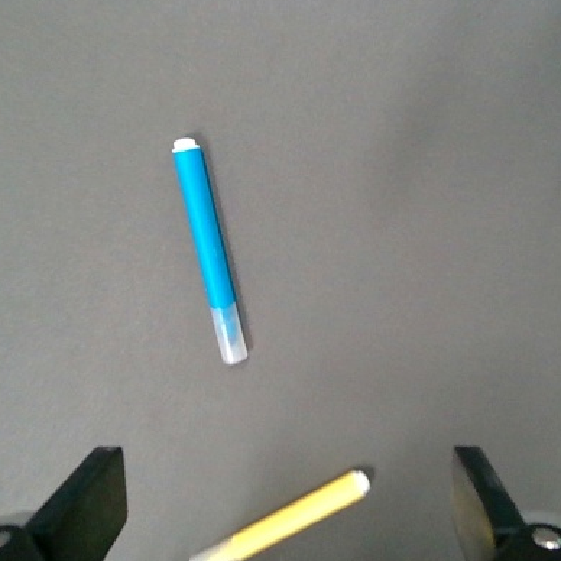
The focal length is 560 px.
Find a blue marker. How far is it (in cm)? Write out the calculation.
Location: (187, 152)
Endpoints: (184, 139), (237, 361)
Apparent size = sqrt((237 - 184)^2 + (361 - 139)^2) = 228 px
True size: about 13.4 cm
Depth = focal length * true size / apparent size = 560 * 13.4 / 228 = 32.9 cm
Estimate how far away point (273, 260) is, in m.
0.335
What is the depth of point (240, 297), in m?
0.340
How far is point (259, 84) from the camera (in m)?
0.315
